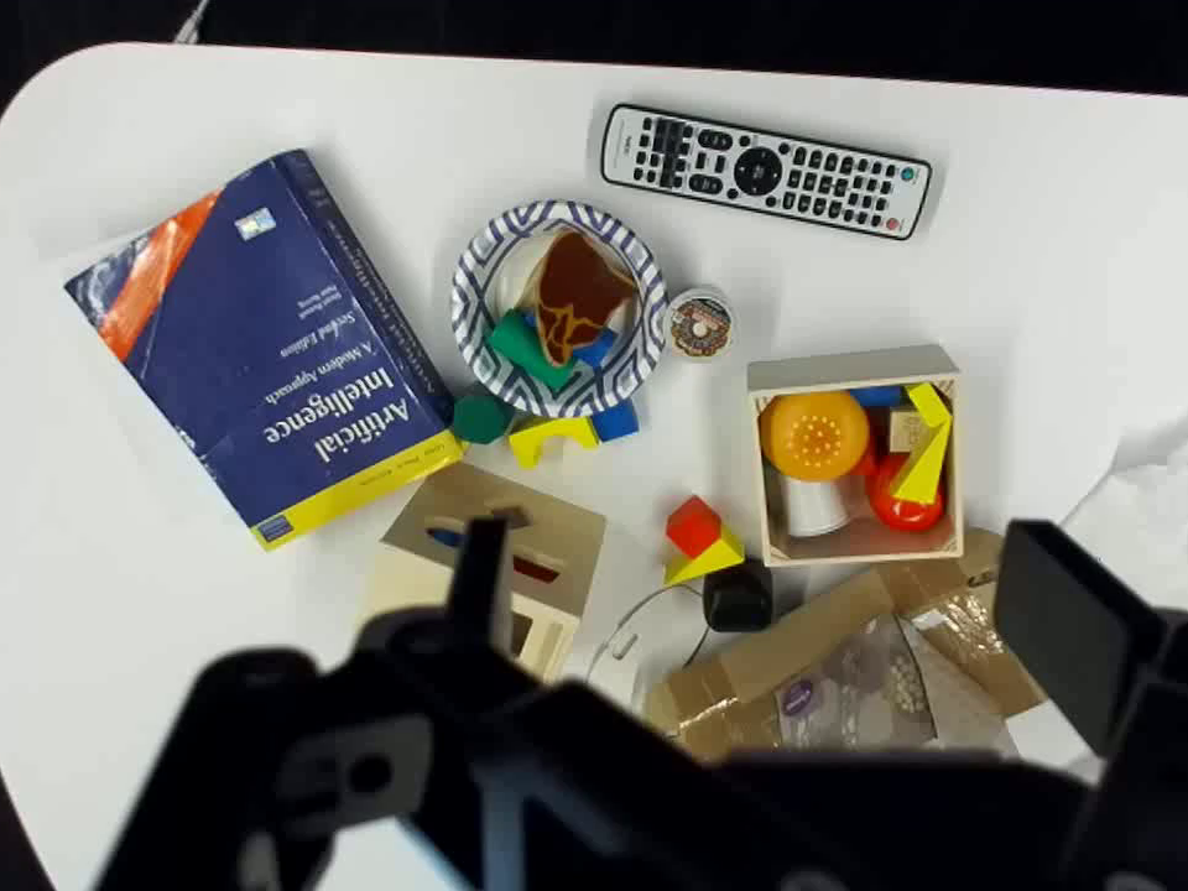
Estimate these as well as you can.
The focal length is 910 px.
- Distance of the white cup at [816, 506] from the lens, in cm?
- 64.7 cm.
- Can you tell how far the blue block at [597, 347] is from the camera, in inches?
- 25.3 in.
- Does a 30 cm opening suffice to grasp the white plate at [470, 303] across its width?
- Yes.
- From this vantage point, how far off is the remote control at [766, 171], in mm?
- 579 mm.
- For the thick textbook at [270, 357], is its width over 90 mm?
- Yes.
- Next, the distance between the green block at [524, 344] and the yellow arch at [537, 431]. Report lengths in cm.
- 6.7 cm.
